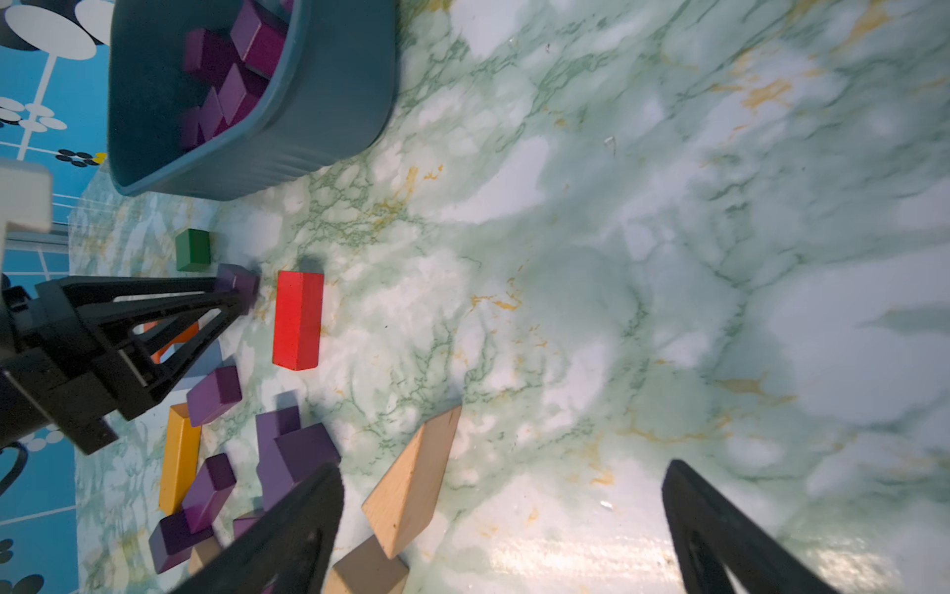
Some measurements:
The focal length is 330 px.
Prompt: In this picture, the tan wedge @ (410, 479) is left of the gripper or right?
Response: left

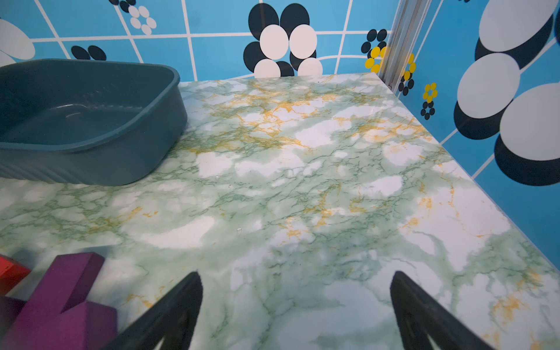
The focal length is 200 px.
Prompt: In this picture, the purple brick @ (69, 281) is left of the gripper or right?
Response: left

